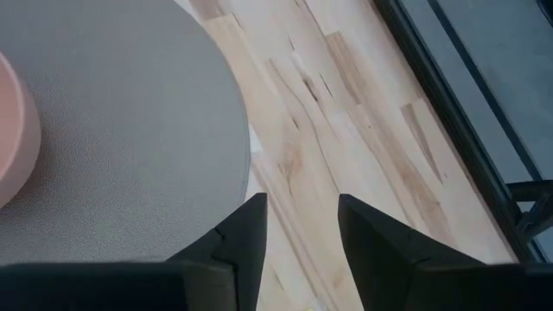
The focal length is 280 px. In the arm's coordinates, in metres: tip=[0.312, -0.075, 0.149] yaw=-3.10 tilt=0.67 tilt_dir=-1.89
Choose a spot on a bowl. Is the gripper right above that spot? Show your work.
Bowl: pixel (20, 124)
Where the gripper would land: (242, 219)
Gap right in the picture ~ -0.142 m
Gap up in the picture ~ 0.049 m
Picture right, in the arm's axes = (cos(yaw), sin(yaw)) = (cos(-3.10), sin(-3.10)) = (-0.999, -0.042)
Picture up, in the arm's axes = (-sin(yaw), cos(yaw)) = (0.042, -0.999)
Move = gap right * picture right + gap up * picture up = -0.142 * (-0.999, -0.042) + 0.049 * (0.042, -0.999) = (0.144, -0.043) m
Target = tip + move = (0.312, -0.075) + (0.144, -0.043) = (0.456, -0.118) m
Distance to move = sqrt(0.144**2 + (-0.043)**2) = 0.150 m
Lined up (within 0.02 m)? 0.150 >= 0.02, so no
